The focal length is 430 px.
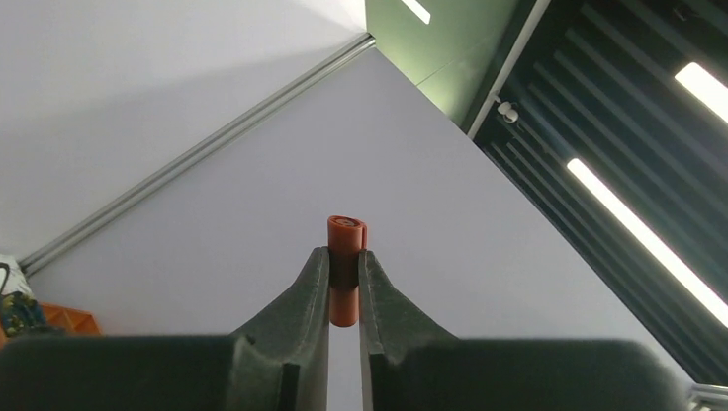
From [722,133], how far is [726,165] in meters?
0.158

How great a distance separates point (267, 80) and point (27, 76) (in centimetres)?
46.4

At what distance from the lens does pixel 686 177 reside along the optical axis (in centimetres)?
201.9

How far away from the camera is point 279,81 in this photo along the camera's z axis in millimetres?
990

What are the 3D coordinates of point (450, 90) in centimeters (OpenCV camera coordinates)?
(49.9, -66.7, 246.7)

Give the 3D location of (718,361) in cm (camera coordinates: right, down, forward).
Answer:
(207.9, 91.4, 252.4)

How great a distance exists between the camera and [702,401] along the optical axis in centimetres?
80.9

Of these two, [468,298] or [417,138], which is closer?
[468,298]

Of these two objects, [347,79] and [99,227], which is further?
[347,79]

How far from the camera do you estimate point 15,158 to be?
2.224ft

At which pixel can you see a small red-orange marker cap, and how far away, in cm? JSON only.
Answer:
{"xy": [346, 241], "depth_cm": 13.9}

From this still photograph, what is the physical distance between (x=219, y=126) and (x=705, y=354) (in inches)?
121.38

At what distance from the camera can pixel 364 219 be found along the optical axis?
948 mm

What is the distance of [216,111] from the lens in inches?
36.32

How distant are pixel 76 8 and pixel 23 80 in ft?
0.441

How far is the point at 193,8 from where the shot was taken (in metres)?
0.683

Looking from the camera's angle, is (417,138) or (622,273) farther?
(622,273)

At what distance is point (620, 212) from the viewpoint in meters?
2.482
